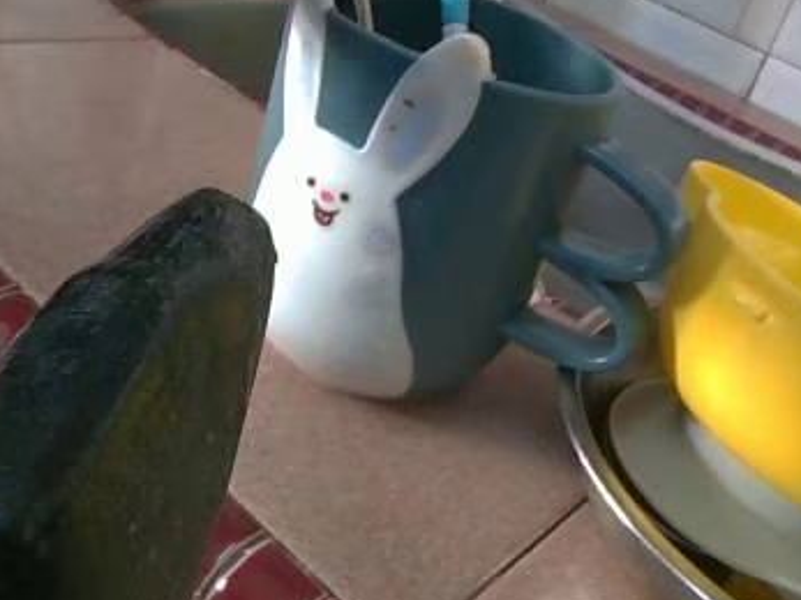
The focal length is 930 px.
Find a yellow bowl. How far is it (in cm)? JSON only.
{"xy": [769, 358], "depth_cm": 20.0}
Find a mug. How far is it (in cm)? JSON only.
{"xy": [421, 160], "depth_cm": 19.9}
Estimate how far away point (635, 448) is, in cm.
22.9
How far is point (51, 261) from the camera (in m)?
0.252
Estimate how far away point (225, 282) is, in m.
0.084
